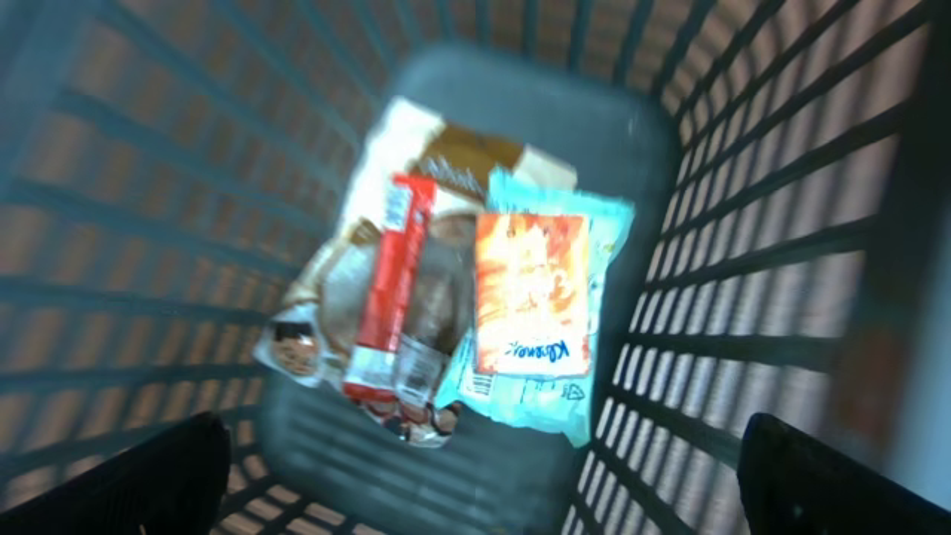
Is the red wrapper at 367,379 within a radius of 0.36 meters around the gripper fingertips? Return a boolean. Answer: True
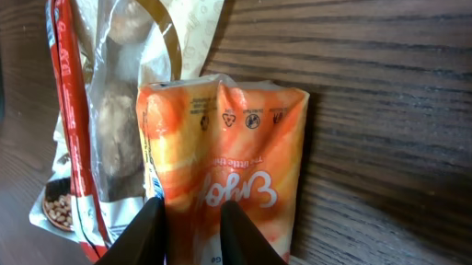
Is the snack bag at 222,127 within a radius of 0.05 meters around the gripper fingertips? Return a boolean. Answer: True
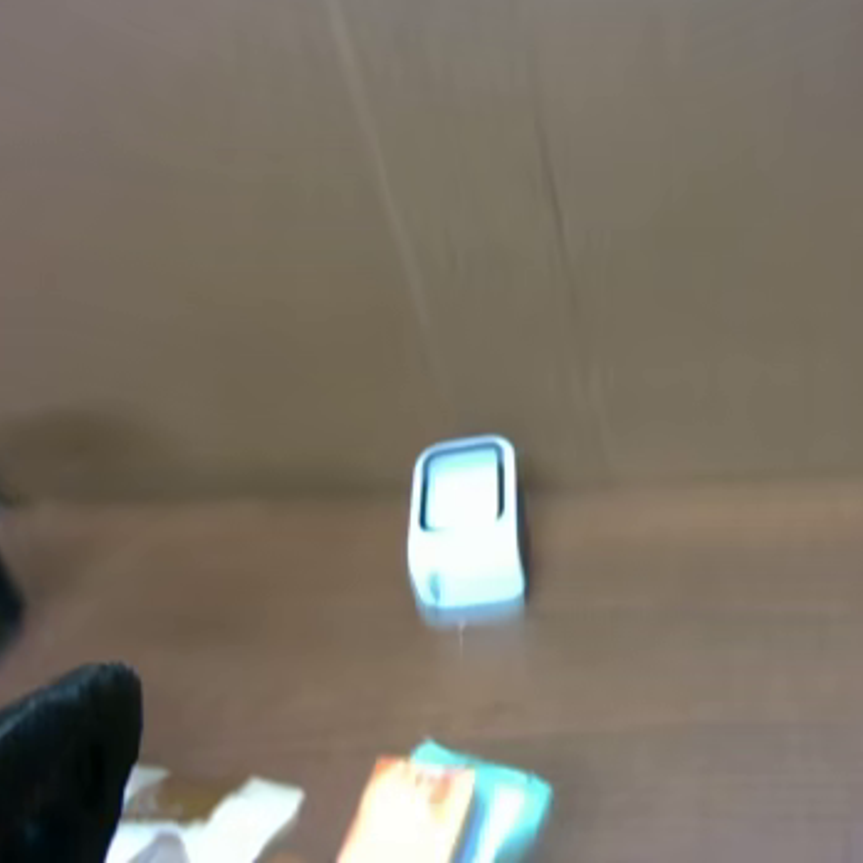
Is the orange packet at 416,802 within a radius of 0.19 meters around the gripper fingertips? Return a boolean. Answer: False
